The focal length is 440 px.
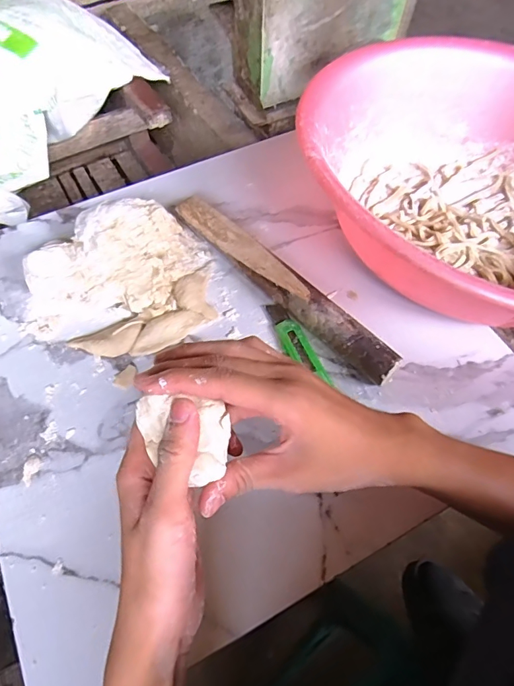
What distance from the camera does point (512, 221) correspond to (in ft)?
1.72

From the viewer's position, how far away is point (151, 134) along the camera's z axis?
120.1cm

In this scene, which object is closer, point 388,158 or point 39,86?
point 388,158

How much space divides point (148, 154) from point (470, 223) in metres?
0.85

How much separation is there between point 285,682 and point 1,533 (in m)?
0.76

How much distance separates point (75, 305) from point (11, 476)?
0.574ft

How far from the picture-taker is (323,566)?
13.51 inches

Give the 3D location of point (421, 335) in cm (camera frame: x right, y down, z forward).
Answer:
(16.9, -0.8, 44.8)

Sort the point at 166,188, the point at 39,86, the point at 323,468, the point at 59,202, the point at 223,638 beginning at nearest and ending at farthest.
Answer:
the point at 323,468 → the point at 223,638 → the point at 166,188 → the point at 39,86 → the point at 59,202

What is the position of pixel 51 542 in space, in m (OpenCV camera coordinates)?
(-0.165, 0.161, 0.350)

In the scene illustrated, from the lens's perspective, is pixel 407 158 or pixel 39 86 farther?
pixel 39 86

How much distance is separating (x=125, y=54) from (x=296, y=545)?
3.359 ft

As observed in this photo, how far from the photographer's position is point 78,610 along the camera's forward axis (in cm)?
33.0

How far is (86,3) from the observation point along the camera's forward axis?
4.204ft

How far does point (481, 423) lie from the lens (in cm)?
40.3

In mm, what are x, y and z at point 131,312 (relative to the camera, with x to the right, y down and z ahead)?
(-132, -32, 458)

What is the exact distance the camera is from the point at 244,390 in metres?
0.24

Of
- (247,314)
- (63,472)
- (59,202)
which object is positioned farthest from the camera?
(59,202)

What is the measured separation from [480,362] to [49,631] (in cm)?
44.0

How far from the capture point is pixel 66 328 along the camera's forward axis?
44.8cm

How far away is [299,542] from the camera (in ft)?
1.15

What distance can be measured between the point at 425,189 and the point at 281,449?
426 mm

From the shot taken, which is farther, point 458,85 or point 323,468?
point 458,85
